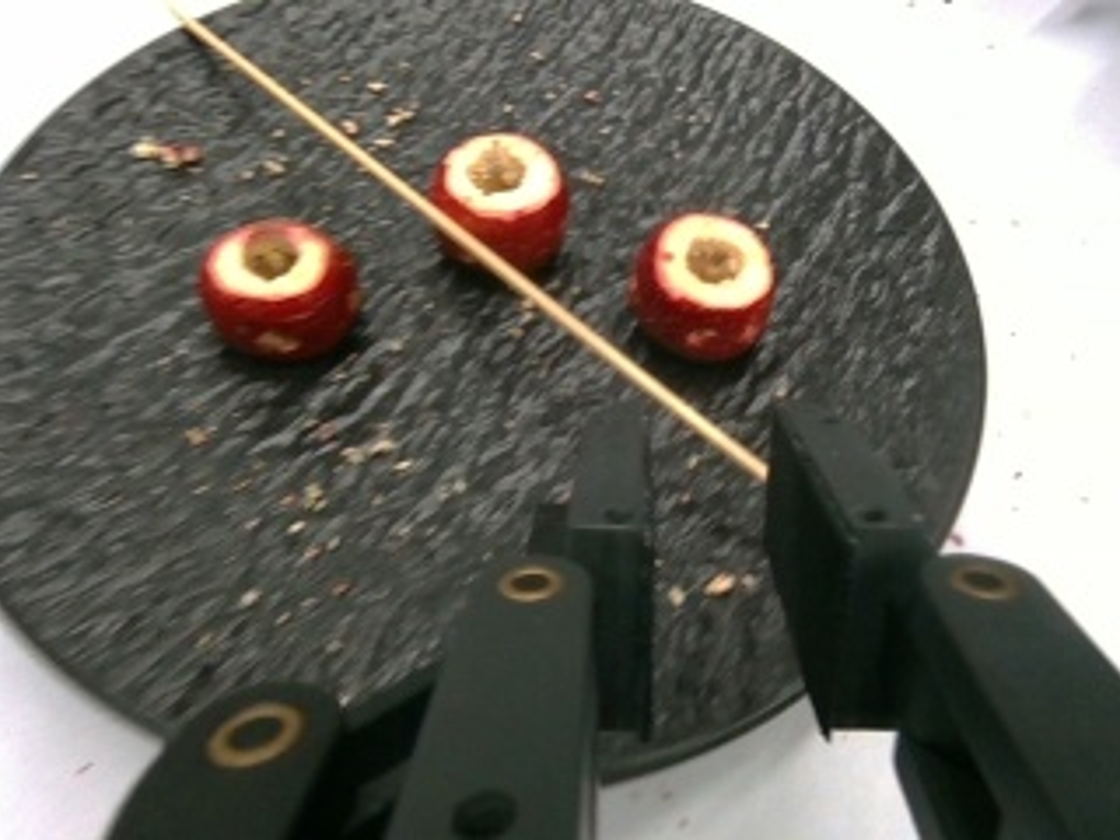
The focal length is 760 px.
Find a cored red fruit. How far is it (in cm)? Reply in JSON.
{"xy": [278, 281], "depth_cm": 14.4}
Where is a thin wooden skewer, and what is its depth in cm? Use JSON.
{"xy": [509, 274], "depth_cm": 16.5}
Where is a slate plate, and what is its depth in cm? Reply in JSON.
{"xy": [229, 516], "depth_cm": 13.4}
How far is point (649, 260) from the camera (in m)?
0.156
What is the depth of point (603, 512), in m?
0.076
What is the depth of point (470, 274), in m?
0.173
